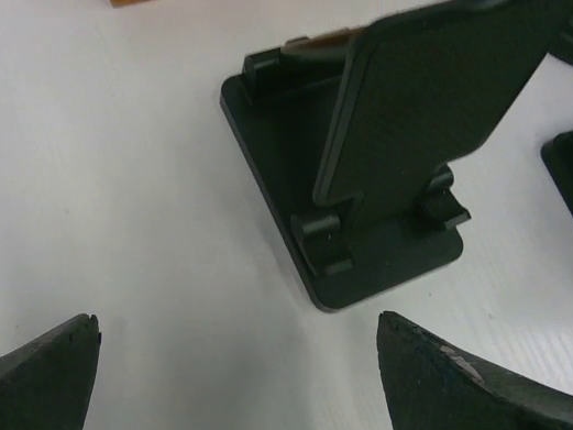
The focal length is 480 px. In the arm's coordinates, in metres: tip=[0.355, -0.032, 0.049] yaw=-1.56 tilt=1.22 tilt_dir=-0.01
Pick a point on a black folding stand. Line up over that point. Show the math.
Black folding stand: at (386, 143)
Spot straight below the gripper: (233, 344)
Error right in the image ≈ 0.042 m
Error up in the image ≈ 0.048 m
Image right, in the arm's axes = (cos(yaw), sin(yaw)) = (cos(-1.56), sin(-1.56)) = (0.011, -1.000)
Image up, in the arm's axes = (-sin(yaw), cos(yaw)) = (1.000, 0.011)
Move = error right × image right + error up × image up = 0.042 × (0.011, -1.000) + 0.048 × (1.000, 0.011) = (0.048, -0.041) m
Target = tip + move = (0.355, -0.032) + (0.048, -0.041) = (0.403, -0.073) m
Length of the move = √(0.048² + (-0.041)²) = 0.063 m
Already lined up (within 0.02 m)? 0.063 ≥ 0.02, so no
